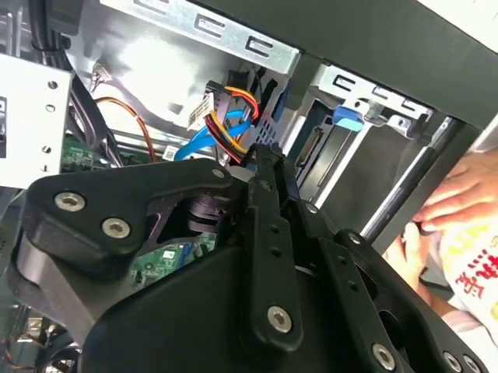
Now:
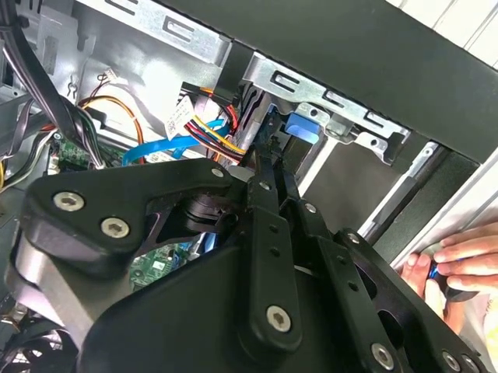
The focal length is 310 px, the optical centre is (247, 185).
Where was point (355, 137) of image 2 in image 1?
[384, 119]
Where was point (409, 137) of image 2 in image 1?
[432, 116]
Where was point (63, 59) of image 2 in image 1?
hidden
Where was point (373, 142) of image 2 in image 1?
[400, 122]
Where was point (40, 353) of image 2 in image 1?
[70, 362]
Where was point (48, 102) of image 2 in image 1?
[90, 118]
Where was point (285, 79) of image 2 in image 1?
[344, 81]
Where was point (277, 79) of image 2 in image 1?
[337, 82]
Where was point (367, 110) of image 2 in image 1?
[404, 98]
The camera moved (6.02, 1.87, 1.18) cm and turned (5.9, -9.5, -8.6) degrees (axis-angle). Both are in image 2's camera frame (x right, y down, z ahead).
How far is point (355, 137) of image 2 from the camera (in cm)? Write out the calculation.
In image 1: (384, 119)
Lens distortion: small
With the camera's turn undone = (384, 119) rotated by (-5.9, 9.5, 8.6) degrees = (455, 174)
Disparity in x = 455 − 355 = 100 px
Pixels from centre = 455 − 247 = 208 px
Depth = (focal length × move right − pixels from centre × move ahead) / disparity = (310 × 6.02 − 208 × 1.18) / 100 = (1866.2 − 245.44) / 100 = 1620.76 / 100 = 16.2 cm
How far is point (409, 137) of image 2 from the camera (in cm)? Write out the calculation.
In image 1: (432, 116)
Lens distortion: small
With the camera's turn undone = (432, 116) rotated by (-5.9, 9.5, 8.6) degrees = (514, 178)
Disparity in x = 514 − 409 = 105 px
Pixels from centre = 514 − 247 = 267 px
Depth = (focal length × move right − pixels from centre × move ahead) / disparity = (310 × 6.02 − 267 × 1.18) / 105 = (1866.2 − 315.06) / 105 = 1551.14 / 105 = 14.8 cm
